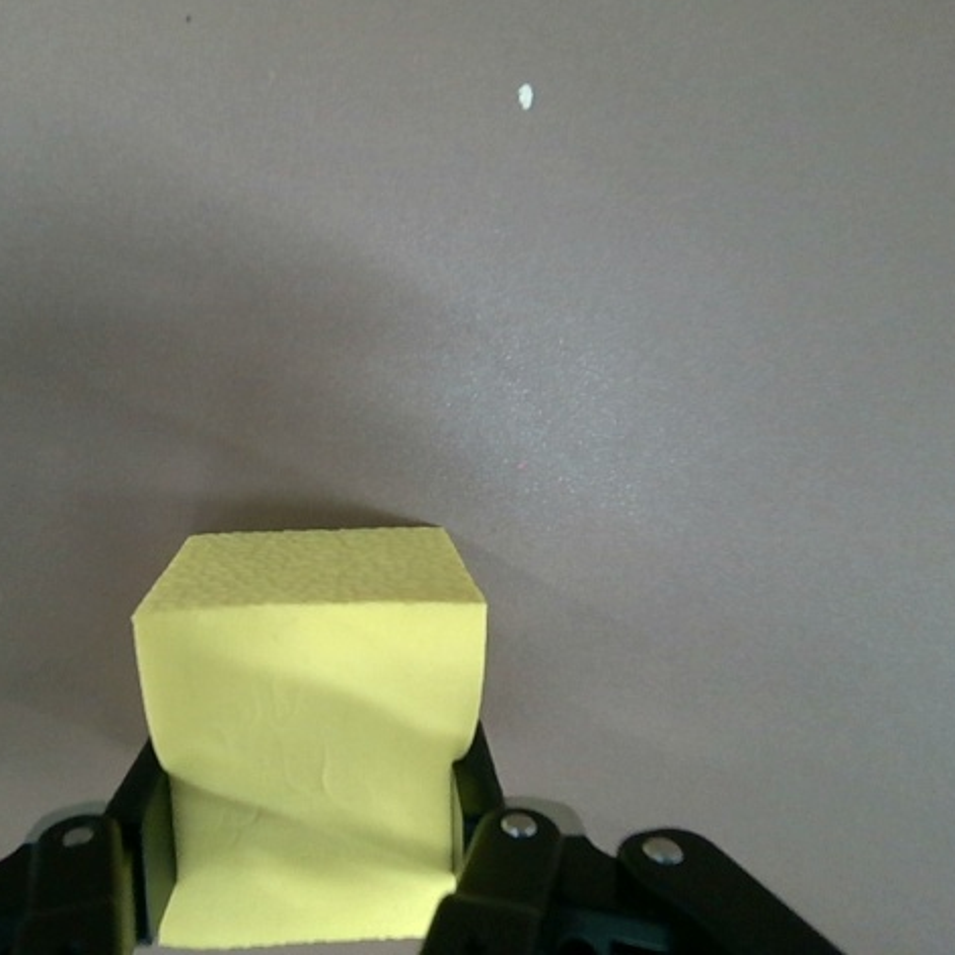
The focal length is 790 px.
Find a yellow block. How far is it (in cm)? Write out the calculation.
Pixel: (313, 659)
Opposite edges: (155, 743), (473, 731)
Size in the image = √((473 - 155)² + (743 - 731)²) = 318 px
Physical size ≈ 5.3 cm
Depth = focal length × physical size / size in the image = 790 × 5.3 / 318 = 13.2 cm
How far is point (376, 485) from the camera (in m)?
0.18
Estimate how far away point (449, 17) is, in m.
0.17
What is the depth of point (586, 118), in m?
0.17
